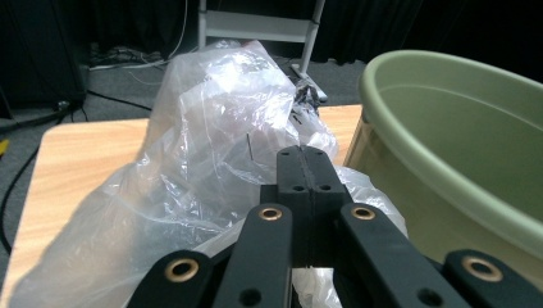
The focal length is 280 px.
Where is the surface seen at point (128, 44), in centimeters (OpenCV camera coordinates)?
(-92.0, -70.7, 177.6)

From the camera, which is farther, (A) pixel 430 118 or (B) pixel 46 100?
(B) pixel 46 100

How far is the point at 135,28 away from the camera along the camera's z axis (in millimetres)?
1708

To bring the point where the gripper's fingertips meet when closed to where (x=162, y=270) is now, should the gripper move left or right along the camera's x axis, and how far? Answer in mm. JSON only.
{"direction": "left", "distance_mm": 32}

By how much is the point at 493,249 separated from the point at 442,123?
190 millimetres

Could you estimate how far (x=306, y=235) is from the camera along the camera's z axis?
8.2 cm

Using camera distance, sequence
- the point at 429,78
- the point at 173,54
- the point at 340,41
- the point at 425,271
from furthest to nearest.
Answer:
the point at 340,41
the point at 173,54
the point at 429,78
the point at 425,271

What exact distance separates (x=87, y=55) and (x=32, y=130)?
22.18 inches

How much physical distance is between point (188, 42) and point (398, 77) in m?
1.822

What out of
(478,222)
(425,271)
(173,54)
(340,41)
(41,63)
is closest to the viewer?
(425,271)

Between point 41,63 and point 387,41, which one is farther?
point 387,41

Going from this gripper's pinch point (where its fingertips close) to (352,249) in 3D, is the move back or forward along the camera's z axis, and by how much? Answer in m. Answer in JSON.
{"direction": "back", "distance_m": 0.049}

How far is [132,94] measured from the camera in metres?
1.471

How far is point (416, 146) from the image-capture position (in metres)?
0.136

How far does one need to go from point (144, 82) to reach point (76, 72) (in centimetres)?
40.6

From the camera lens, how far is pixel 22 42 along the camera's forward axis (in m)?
1.036

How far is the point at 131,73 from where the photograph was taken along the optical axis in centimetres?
162.0

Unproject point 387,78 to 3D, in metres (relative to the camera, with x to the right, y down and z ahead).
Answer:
(0.098, -0.064, 0.235)

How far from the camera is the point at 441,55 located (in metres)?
0.254

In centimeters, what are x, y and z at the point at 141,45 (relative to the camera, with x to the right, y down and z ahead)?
(-83.8, -69.9, 177.9)

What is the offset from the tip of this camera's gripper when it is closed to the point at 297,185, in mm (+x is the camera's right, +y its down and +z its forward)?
(-2, 2, -28)

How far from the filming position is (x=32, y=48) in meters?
1.059

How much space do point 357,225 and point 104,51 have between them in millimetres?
2056

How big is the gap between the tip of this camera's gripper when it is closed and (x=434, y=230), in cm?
8.9

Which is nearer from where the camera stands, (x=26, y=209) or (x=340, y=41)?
(x=26, y=209)

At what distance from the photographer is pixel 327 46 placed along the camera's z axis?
231.0 centimetres

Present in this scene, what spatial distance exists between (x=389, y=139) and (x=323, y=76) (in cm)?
215.7
